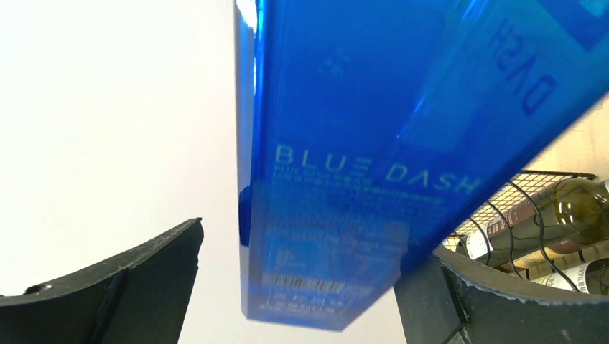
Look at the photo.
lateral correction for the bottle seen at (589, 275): Right 0.277 m
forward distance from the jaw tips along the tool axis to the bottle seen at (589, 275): 0.042 m
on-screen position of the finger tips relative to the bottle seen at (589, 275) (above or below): Above
